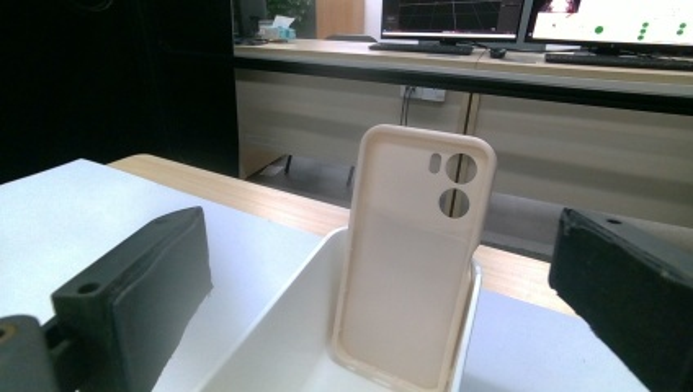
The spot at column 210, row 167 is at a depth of one hundred fifty-five centimetres.
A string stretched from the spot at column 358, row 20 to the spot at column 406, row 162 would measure four hundred fifty-two centimetres.
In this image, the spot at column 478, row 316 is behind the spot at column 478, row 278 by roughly ten centimetres.
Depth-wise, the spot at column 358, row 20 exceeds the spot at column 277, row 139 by two hundred forty-seven centimetres.
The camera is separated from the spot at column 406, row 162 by twenty-two centimetres.
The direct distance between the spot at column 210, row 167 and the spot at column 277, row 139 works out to thirty-seven centimetres.
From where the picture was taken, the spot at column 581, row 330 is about twenty-eight centimetres away.
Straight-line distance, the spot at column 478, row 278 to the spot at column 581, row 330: sixteen centimetres.
